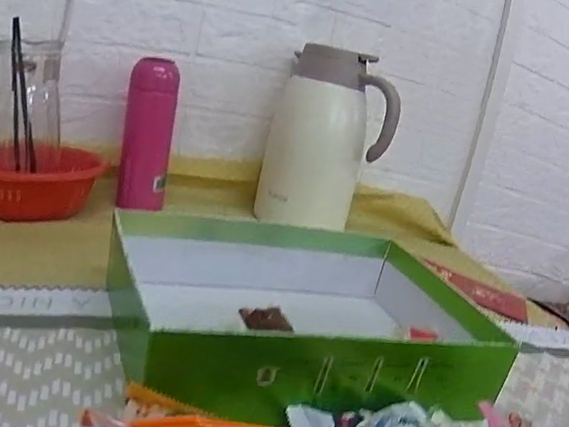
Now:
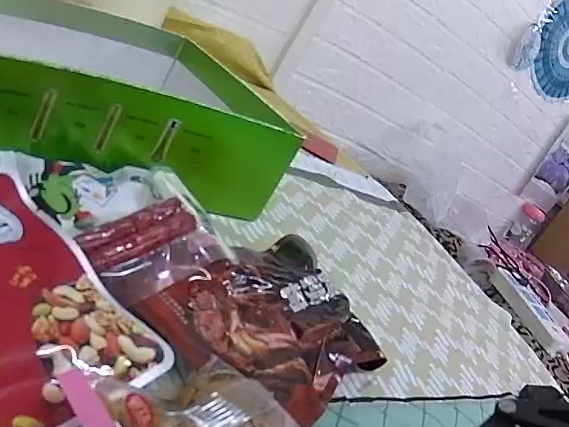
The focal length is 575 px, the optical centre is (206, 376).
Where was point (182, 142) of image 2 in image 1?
[430, 374]
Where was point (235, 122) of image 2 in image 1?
[470, 349]
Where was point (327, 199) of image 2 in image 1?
[532, 369]
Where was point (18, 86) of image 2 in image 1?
[302, 356]
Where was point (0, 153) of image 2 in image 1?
[291, 409]
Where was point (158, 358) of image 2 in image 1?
out of view
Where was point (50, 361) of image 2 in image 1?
out of view
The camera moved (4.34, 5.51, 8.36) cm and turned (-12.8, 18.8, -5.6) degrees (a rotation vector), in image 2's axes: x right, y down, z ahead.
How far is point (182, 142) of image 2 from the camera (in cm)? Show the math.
In image 1: (430, 374)
Lens distortion: too large to triangulate
Estimated depth ≈ 31.1 cm
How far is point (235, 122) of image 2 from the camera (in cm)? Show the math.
In image 1: (470, 349)
Lens distortion: too large to triangulate
Estimated depth ≈ 31.3 cm
